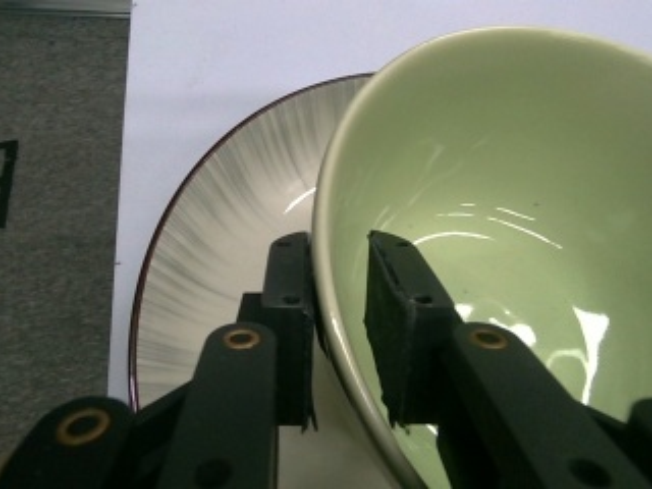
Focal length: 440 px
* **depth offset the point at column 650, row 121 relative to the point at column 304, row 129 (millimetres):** -44
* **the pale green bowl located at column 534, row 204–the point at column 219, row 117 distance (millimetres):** 118
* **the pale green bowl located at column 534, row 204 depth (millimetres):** 137
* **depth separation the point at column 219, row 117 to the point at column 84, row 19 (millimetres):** 879
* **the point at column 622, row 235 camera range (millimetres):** 127
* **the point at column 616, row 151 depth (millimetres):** 116
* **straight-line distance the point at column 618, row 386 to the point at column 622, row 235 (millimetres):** 42
